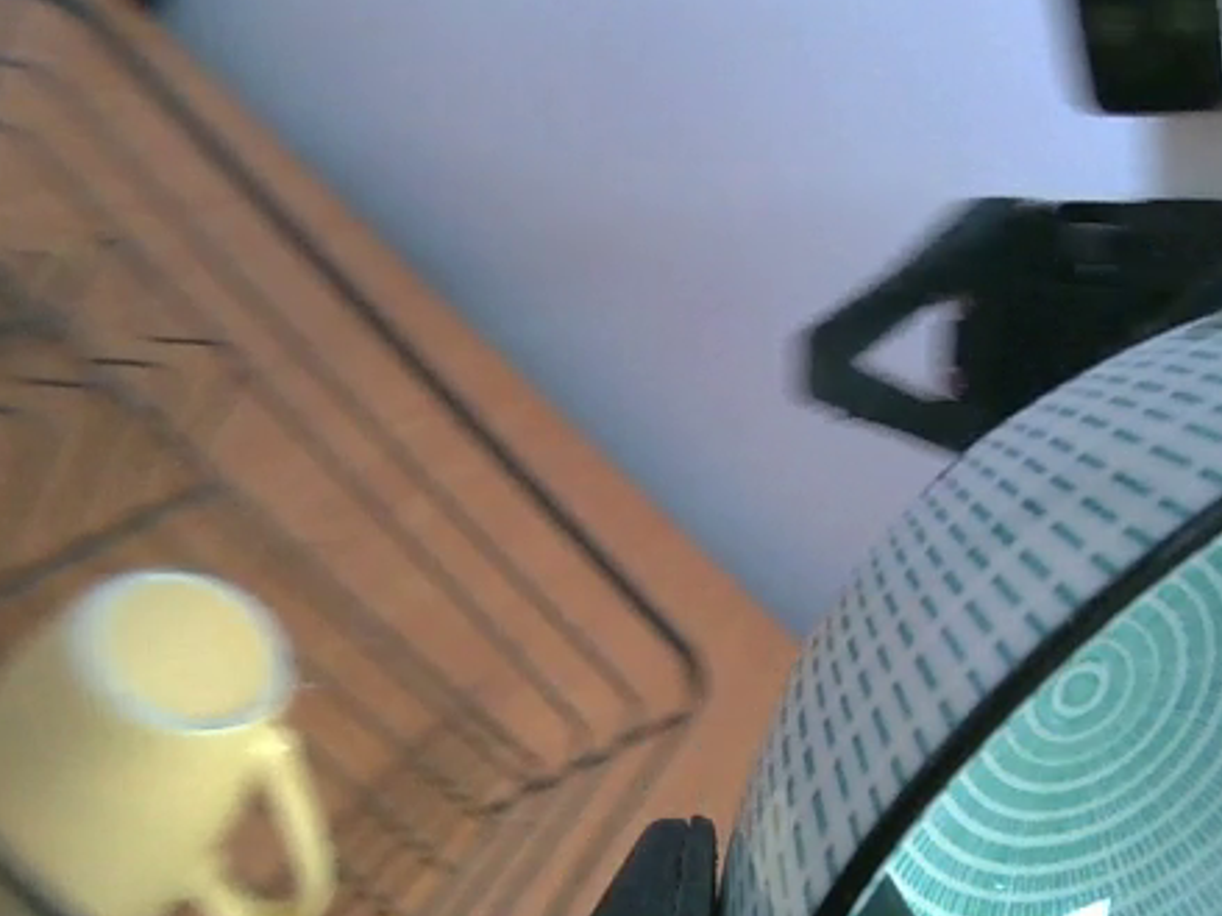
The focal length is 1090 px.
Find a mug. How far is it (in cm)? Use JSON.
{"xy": [107, 764], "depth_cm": 28.0}
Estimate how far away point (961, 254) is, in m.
0.252
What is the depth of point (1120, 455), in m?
0.066
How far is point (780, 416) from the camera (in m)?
0.749
